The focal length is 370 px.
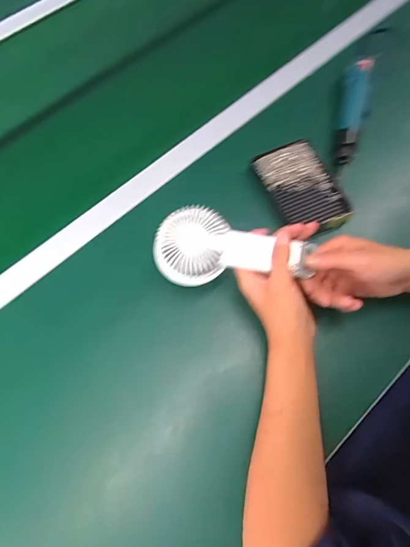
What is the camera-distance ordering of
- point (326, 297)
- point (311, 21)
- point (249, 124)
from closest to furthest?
1. point (326, 297)
2. point (249, 124)
3. point (311, 21)

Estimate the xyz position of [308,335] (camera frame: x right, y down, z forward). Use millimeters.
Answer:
(110, 66, 386)

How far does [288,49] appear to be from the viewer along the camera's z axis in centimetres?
106.8

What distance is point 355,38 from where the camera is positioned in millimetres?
642

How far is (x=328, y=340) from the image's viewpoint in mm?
457

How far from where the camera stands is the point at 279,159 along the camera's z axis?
20.58 inches

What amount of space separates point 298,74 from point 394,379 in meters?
0.50

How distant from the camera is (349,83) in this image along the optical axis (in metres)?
0.56

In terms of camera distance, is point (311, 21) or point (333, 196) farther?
point (311, 21)

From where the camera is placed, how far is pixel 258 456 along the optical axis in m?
0.35

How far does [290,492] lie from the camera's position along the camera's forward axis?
1.107ft

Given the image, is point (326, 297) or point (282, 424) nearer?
point (282, 424)

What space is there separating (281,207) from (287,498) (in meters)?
0.35

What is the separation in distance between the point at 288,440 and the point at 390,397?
0.15 meters

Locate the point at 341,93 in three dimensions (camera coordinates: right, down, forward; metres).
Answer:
(0.212, -0.280, 0.568)

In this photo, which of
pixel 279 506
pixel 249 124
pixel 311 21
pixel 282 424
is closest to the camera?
pixel 279 506

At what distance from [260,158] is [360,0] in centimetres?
99.7

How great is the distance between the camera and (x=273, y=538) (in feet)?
1.04

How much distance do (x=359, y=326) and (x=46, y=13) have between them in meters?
0.77

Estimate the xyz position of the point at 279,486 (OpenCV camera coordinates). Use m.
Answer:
(0.069, 0.199, 0.341)

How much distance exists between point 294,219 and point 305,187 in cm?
4.6

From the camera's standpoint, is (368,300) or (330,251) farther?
(368,300)

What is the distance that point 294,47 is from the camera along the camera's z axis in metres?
1.07
